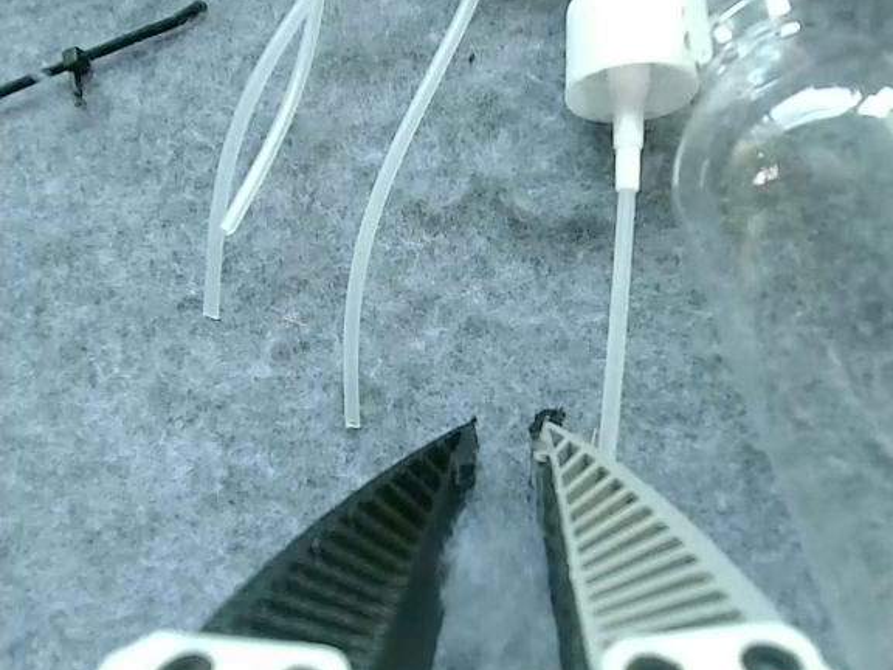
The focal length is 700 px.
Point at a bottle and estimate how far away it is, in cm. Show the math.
Location: (887, 425)
Endpoints: (832, 3), (832, 613)
Span in the image = 613 - 3 = 610 px
Physical span ≈ 10.9 cm
Depth = focal length · physical span / span in the image = 700 · 10.9 / 610 = 12.5 cm
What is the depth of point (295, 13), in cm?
15.2
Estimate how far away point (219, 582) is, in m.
0.150
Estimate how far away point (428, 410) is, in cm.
14.1
